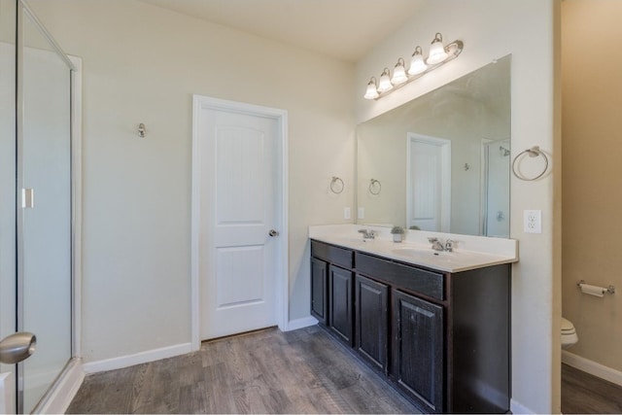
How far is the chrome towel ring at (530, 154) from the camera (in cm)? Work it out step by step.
Opposite edges: (511, 164), (550, 164)
Real span ≈ 20.8 cm
Span in pixels = 550 - 511 = 39 px
Focal length ≈ 280 px
Distance from the camera = focal length * real span / span in pixels = 280 * 20.8 / 39 = 149.3 cm
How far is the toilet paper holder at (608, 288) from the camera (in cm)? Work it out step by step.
Opposite edges: (577, 285), (615, 288)
Real span ≈ 25.0 cm
Span in pixels = sqrt((615 - 577)^2 + (288 - 285)^2) = 38 px
Distance from the camera = focal length * real span / span in pixels = 280 * 25.0 / 38 = 184.2 cm
